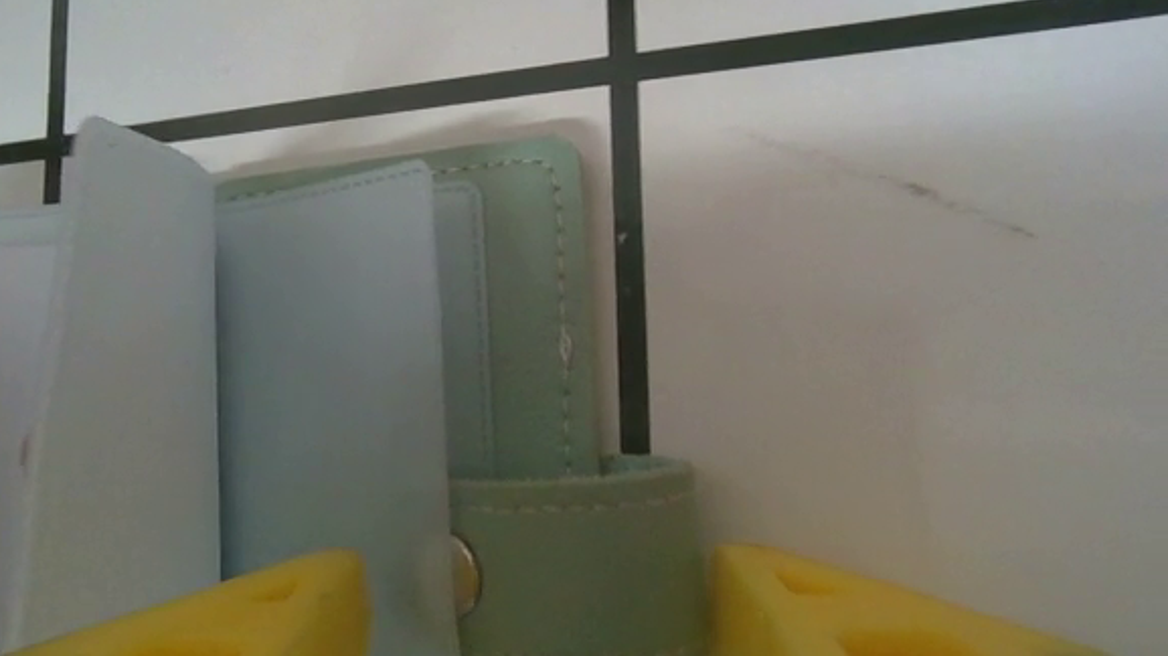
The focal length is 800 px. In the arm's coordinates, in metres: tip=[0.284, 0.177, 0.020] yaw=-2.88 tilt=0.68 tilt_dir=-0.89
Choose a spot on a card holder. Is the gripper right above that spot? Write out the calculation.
Card holder: at (521, 268)
Where the gripper would land: (537, 591)
Gap right in the image ≈ -0.003 m
Gap up in the image ≈ 0.039 m
Image right, in the arm's axes = (cos(yaw), sin(yaw)) = (cos(-2.88), sin(-2.88)) = (-0.966, -0.259)
Image up, in the arm's axes = (-sin(yaw), cos(yaw)) = (0.259, -0.966)
Move = gap right × image right + gap up × image up = -0.003 × (-0.966, -0.259) + 0.039 × (0.259, -0.966) = (0.013, -0.037) m
New position = tip + move = (0.284, 0.177) + (0.013, -0.037) = (0.297, 0.140) m
Distance to move = √(0.013² + (-0.037)²) = 0.039 m
Lined up (within 0.02 m)? 0.039 ≥ 0.02, so no
